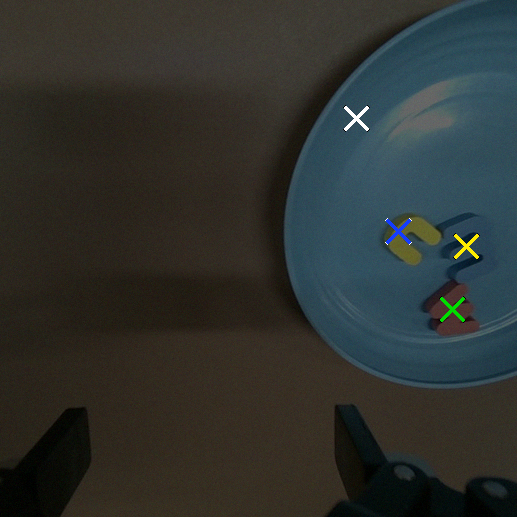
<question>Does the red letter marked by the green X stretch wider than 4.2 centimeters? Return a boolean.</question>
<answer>false</answer>
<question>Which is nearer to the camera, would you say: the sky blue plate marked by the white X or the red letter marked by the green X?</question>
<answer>The sky blue plate is nearer.</answer>
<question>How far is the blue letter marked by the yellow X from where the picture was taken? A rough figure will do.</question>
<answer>It's 22 centimeters away.</answer>
